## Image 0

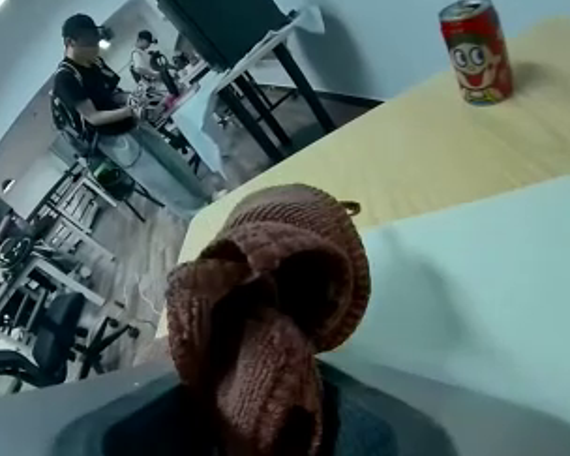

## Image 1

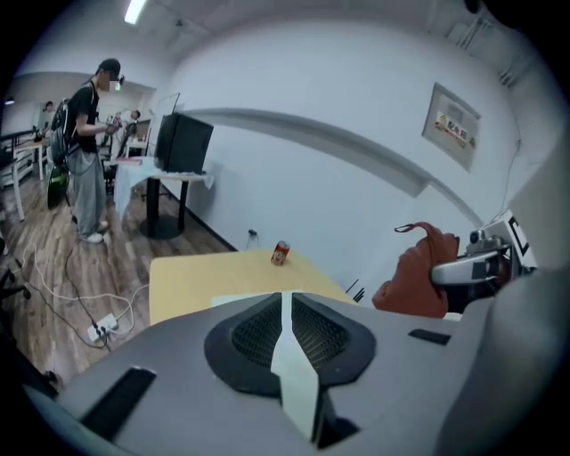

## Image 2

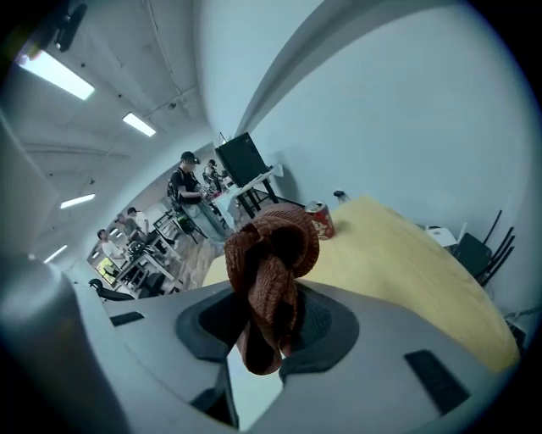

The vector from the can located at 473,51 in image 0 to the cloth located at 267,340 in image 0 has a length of 0.27 metres.
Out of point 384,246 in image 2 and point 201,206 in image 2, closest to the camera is point 384,246 in image 2.
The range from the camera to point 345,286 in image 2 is 0.19 metres.
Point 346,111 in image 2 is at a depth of 0.56 metres.
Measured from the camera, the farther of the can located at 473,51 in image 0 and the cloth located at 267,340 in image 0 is the can.
